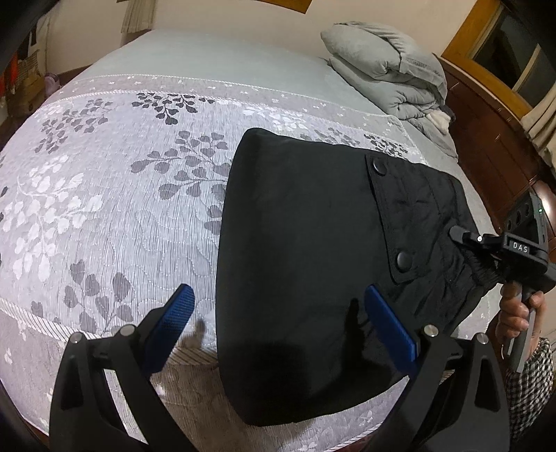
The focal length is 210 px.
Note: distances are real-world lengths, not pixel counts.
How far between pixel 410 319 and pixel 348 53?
1.205 m

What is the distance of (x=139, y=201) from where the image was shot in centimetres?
19.7

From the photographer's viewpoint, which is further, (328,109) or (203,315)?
(328,109)

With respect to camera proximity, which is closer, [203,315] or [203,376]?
[203,376]

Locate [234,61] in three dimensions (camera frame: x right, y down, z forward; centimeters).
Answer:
(-15.7, -60.5, 58.4)

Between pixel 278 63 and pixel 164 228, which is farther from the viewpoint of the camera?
pixel 278 63

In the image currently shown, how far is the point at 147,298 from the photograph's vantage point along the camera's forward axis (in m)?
0.153

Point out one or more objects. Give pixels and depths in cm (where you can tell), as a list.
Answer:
- folded grey duvet [389,80]: 73.2 cm
- black pants [306,250]
- white-and-grey leaf-patterned cover [104,195]: 18.3 cm

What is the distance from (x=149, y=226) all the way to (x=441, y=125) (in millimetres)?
1299

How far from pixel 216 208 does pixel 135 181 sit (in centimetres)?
10.8

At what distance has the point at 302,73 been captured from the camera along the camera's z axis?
0.712 meters

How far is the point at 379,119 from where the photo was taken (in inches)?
25.30

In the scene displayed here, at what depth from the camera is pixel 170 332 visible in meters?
0.084

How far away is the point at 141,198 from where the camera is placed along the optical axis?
7.87 inches

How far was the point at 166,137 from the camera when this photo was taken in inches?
10.45

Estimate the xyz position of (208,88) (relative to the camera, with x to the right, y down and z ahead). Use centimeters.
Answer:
(-16.4, -33.1, 40.3)

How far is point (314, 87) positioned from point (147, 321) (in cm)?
81.3

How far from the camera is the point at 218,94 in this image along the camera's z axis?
396 millimetres
